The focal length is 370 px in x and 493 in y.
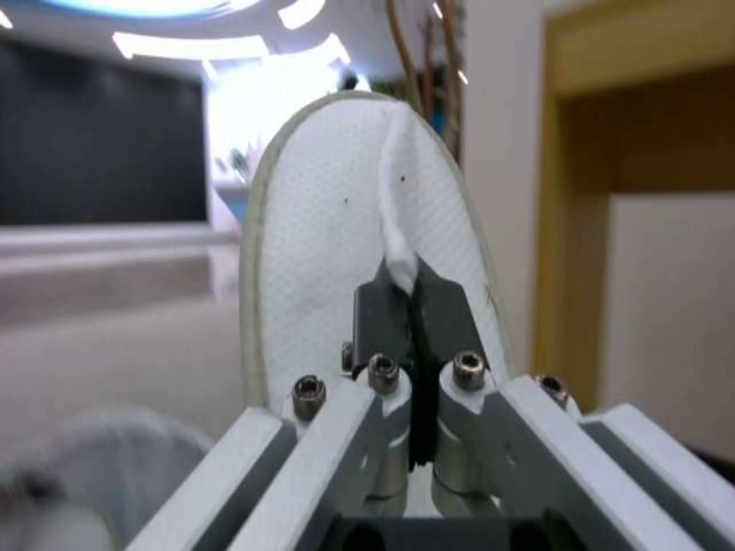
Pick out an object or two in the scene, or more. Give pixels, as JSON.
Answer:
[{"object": "white fabric slipper", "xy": [337, 245]}]

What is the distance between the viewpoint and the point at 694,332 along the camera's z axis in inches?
38.12

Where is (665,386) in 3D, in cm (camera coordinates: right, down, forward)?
(83.7, 23.3, 101.6)

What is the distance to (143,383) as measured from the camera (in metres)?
1.472

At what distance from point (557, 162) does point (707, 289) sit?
2.244 ft

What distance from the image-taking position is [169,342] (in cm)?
188.5

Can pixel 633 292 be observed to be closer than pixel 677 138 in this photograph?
No

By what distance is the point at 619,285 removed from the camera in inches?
42.83

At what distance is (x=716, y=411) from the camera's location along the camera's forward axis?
0.941 m

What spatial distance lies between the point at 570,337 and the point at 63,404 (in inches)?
62.57

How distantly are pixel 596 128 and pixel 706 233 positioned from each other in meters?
0.487

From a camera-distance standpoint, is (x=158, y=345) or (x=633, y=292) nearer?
(x=633, y=292)

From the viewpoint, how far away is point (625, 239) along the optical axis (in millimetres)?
1072

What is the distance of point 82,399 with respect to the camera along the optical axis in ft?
4.388

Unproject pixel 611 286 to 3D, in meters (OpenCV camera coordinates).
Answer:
(0.741, 0.024, 1.104)

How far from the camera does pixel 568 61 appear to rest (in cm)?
56.6

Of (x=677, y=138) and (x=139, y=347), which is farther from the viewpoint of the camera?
(x=139, y=347)

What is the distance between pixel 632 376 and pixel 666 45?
837 millimetres
